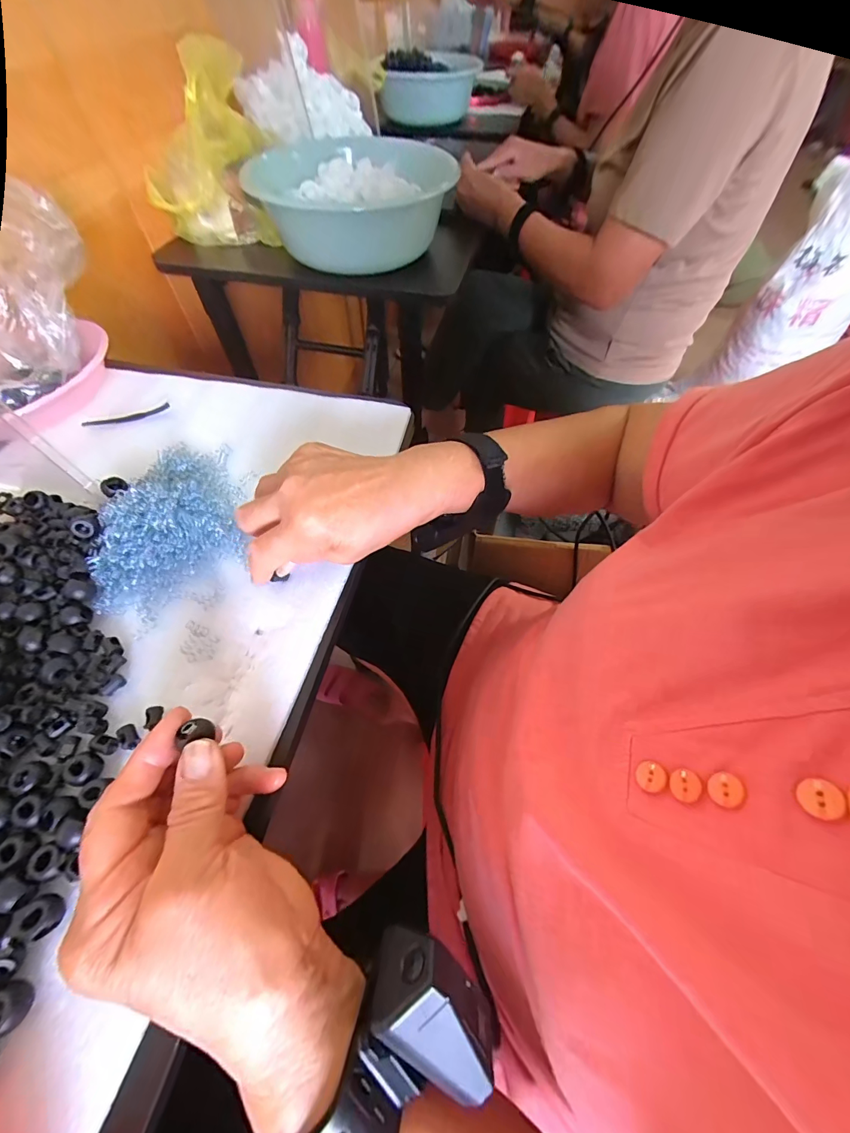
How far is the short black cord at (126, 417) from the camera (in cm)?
39.5
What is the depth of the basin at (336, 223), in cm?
60.2
